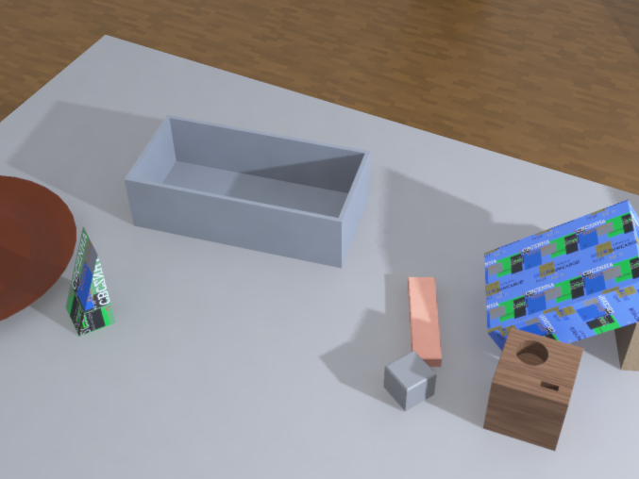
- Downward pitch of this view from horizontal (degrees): 45 degrees
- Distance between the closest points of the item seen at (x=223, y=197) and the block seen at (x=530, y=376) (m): 0.195 metres
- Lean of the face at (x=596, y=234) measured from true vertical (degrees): 57 degrees
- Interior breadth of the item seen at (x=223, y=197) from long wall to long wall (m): 0.100 metres
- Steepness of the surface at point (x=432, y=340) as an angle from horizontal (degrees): 0 degrees
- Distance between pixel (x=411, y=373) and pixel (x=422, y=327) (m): 0.072 metres
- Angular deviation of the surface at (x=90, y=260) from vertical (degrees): 21 degrees
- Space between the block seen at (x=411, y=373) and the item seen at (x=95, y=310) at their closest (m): 0.263 metres
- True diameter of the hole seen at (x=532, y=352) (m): 0.027 metres
